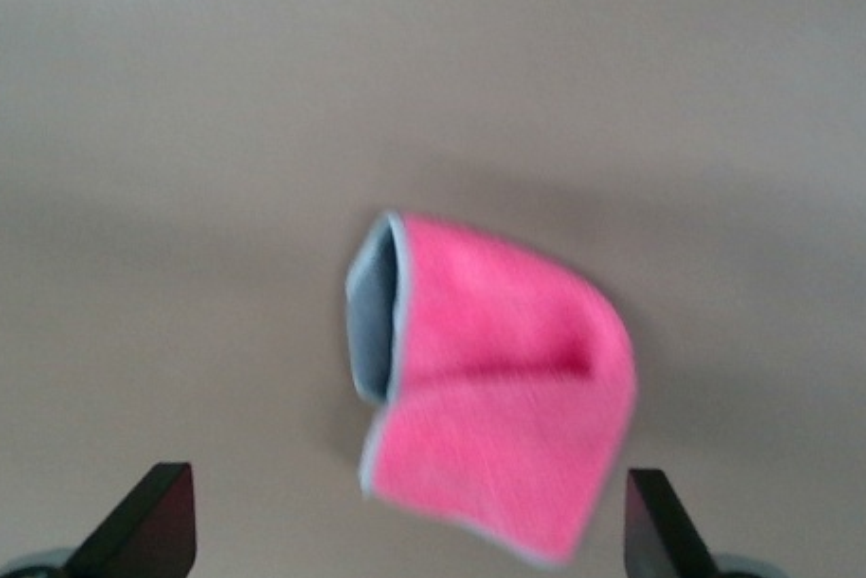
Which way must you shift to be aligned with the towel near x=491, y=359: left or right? right
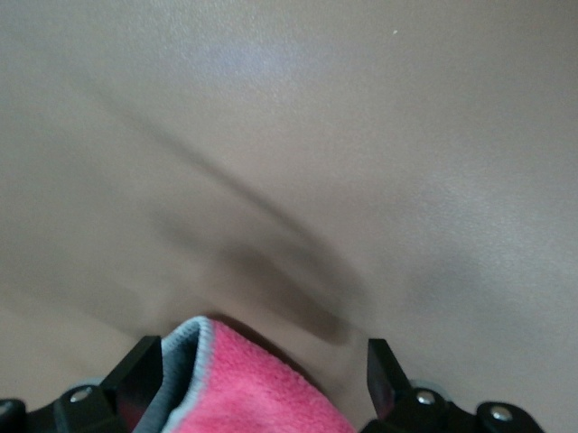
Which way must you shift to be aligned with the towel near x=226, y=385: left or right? left
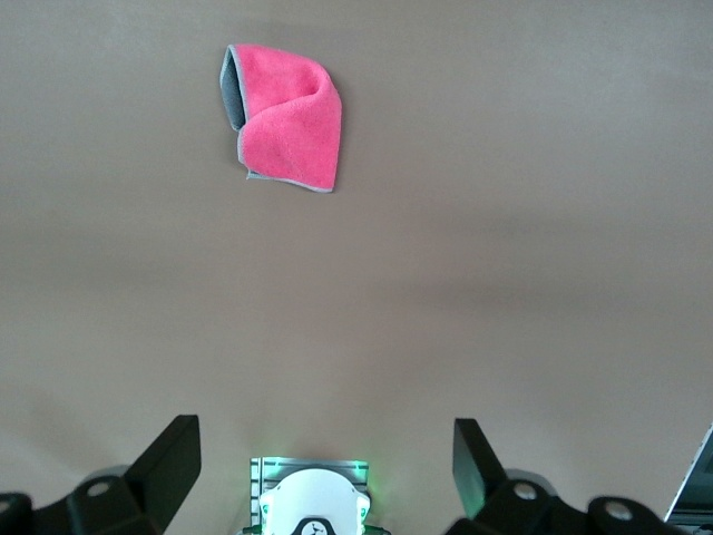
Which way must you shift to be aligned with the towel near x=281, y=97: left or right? left
